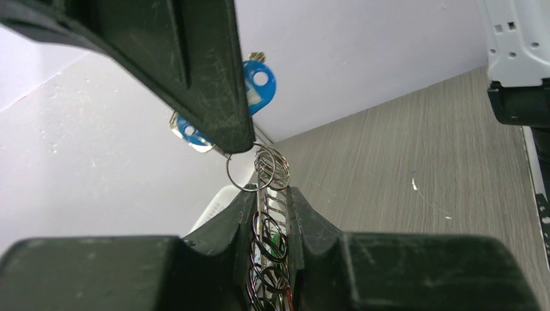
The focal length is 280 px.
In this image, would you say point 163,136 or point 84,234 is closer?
point 84,234

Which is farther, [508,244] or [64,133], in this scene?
[64,133]

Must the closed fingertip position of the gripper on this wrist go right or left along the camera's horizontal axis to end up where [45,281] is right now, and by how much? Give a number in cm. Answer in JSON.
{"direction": "left", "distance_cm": 2.3}

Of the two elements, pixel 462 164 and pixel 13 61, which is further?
pixel 13 61

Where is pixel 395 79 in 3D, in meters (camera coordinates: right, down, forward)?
(0.295, -0.190, 0.680)

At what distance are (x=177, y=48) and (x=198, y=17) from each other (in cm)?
1.5

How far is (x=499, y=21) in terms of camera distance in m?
0.26

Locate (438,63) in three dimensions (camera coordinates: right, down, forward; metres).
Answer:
(0.363, -0.209, 0.616)

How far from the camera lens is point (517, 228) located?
1.100 ft

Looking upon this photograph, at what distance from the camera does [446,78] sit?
63.6cm

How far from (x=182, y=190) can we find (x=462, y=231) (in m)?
0.68

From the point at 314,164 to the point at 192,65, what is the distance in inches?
25.18

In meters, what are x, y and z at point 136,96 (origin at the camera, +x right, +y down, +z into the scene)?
(-0.382, -0.167, 0.770)

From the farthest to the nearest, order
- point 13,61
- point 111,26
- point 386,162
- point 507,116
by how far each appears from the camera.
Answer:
point 13,61, point 386,162, point 507,116, point 111,26

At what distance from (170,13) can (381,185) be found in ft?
1.64

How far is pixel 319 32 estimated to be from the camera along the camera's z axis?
26.41 inches

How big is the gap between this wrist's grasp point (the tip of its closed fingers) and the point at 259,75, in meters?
0.06

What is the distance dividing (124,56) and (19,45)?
0.75 m

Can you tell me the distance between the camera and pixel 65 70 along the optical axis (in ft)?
2.18

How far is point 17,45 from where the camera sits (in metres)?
0.61

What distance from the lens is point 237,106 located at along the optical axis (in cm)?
11.5

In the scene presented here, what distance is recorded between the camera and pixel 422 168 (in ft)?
1.62

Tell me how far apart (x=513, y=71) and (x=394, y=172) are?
0.28 m

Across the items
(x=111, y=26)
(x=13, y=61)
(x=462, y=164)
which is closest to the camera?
(x=111, y=26)

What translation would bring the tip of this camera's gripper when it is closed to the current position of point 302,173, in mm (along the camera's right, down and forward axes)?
(76, 25, 596)

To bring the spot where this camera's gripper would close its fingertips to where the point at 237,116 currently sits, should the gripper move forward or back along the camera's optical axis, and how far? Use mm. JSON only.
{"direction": "back", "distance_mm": 34}

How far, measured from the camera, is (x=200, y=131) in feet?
0.38
